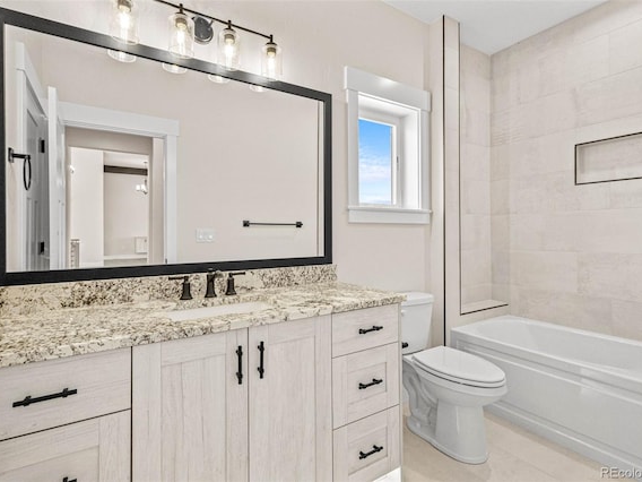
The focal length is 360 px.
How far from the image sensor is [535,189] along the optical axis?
2.89m

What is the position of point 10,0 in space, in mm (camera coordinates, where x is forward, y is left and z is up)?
(1285, 1149, 889)

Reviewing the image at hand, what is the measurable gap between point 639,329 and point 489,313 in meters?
0.90

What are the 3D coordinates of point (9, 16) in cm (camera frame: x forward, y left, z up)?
(127, 114, 82)

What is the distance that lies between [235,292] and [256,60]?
1211 mm

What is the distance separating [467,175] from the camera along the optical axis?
3.03 metres

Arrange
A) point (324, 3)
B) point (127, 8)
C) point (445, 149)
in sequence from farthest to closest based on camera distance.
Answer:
point (445, 149), point (324, 3), point (127, 8)

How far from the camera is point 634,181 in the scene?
2357 millimetres

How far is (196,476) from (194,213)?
106 cm

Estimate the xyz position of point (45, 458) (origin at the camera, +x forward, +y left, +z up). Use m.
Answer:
(0.91, 0.72, -0.57)

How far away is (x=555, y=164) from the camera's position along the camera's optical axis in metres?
2.76

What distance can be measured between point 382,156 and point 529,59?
1596mm

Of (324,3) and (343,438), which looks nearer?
(343,438)

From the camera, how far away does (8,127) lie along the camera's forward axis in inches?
49.4

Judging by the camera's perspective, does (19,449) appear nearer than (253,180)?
Yes

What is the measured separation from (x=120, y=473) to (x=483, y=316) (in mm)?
2680

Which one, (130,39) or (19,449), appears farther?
(130,39)

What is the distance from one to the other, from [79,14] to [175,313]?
1275mm

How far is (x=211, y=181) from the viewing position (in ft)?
5.66

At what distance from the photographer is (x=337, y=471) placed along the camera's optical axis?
1.46 m

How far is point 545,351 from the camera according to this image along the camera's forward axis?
2.68 m

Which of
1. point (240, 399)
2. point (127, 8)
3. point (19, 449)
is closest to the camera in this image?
point (19, 449)

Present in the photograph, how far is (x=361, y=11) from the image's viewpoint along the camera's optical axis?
7.52 feet
